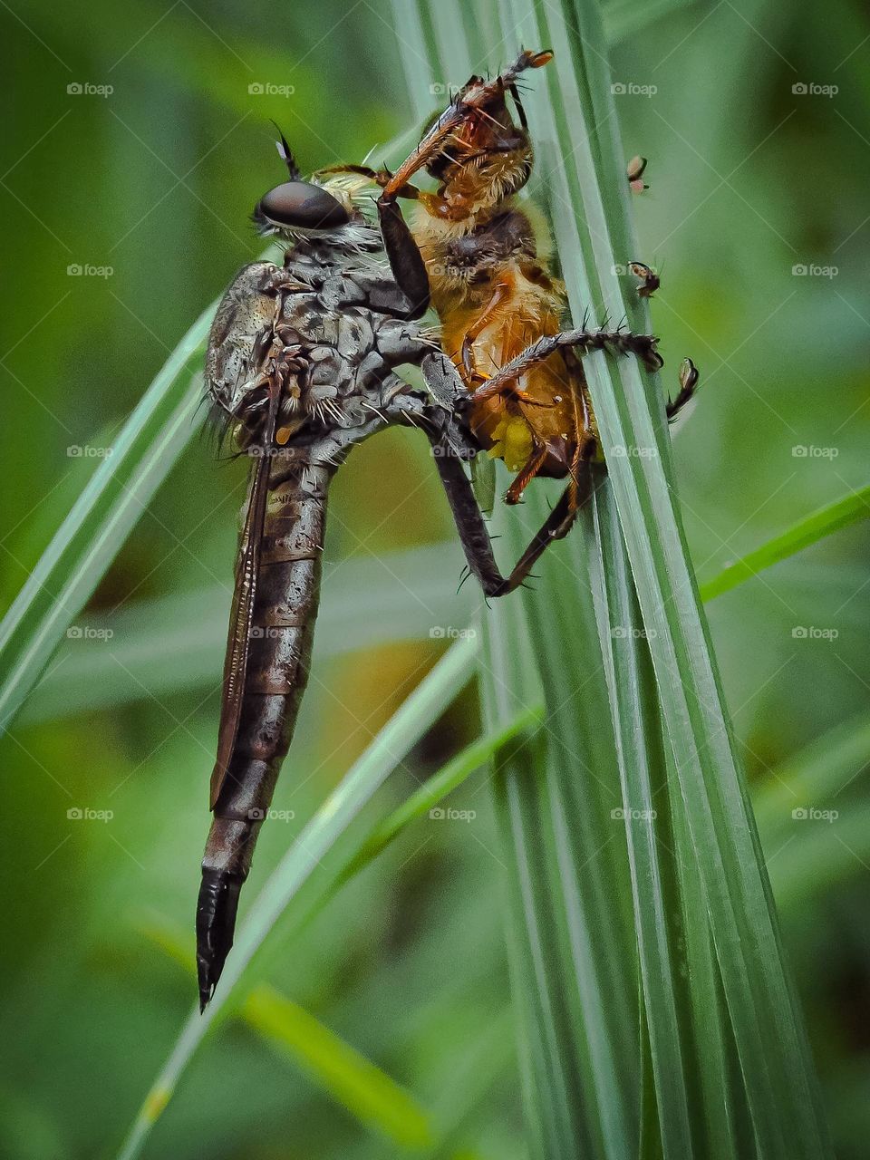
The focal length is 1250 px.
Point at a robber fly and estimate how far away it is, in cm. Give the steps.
Pixel: (294, 443)
Endpoints: (203, 1007), (356, 178)
Apparent span = √((356 − 203)² + (1007 − 178)²) = 843 px
True span ≈ 2.5 cm
Depth = focal length × true span / apparent span = 1250 × 2.5 / 843 = 3.7 cm
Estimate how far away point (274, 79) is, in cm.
4.1
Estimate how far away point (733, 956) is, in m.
0.032
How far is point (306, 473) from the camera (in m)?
0.038
